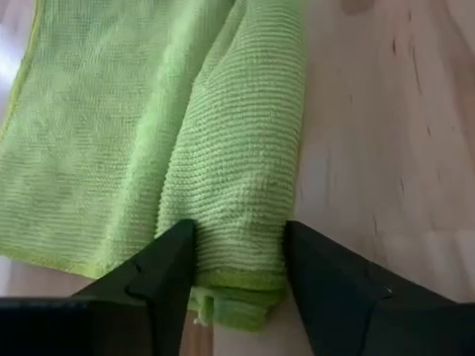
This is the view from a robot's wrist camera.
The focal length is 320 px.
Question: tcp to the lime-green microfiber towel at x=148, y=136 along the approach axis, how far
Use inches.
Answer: Still 1 in.

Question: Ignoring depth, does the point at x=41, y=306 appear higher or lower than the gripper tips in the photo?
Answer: The point at x=41, y=306 is lower in the photo.

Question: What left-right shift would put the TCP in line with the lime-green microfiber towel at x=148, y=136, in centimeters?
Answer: Around 4 cm to the left.

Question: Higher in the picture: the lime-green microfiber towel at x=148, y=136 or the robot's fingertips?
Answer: In the picture, the lime-green microfiber towel at x=148, y=136 appears higher than the robot's fingertips.

